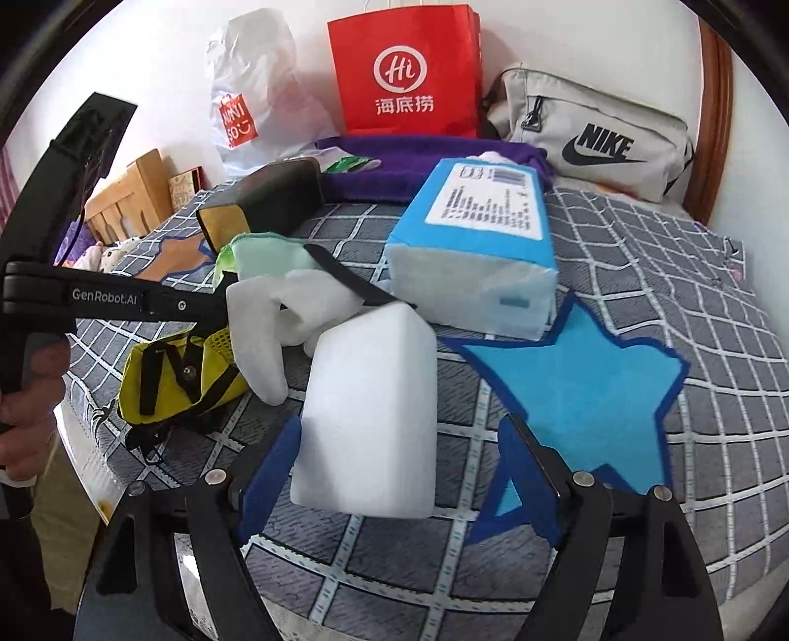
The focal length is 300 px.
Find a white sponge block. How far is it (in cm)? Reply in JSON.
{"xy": [365, 459], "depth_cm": 9.9}
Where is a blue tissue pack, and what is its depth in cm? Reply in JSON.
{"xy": [469, 250], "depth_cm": 13.9}
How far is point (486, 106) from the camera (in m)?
0.389
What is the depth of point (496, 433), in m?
0.132
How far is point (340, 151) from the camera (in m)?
0.421
